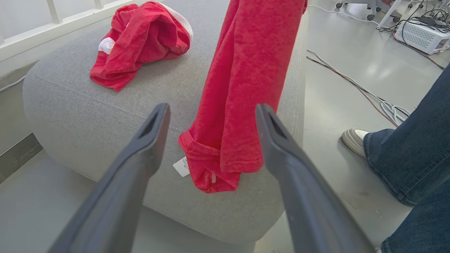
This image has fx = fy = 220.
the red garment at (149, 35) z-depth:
34 cm
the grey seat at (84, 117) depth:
36 cm
